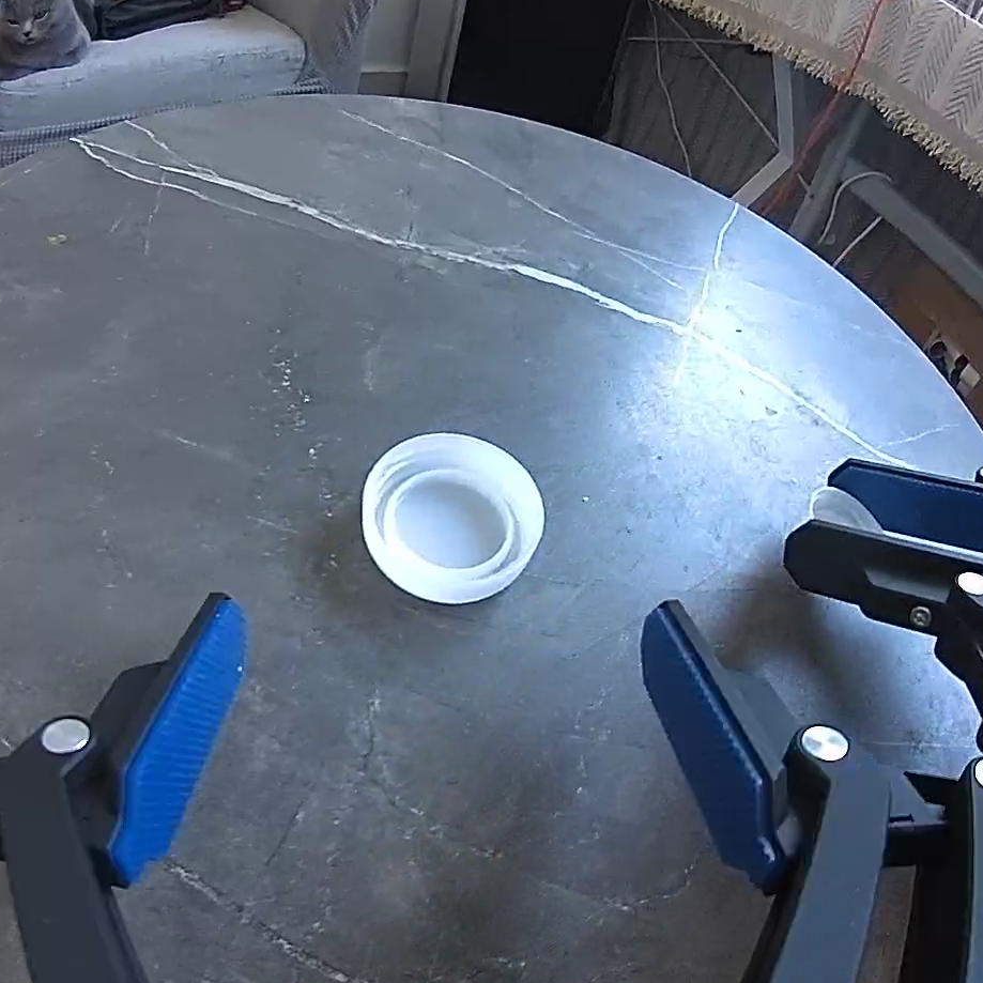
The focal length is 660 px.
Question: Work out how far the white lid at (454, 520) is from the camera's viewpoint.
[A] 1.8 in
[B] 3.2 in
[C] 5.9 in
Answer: C

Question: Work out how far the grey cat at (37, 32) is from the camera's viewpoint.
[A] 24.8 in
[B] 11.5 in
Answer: A

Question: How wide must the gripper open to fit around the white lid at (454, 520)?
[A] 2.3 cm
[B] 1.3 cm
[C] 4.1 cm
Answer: C

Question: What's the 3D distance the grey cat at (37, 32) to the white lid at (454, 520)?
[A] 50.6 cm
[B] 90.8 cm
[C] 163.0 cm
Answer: B

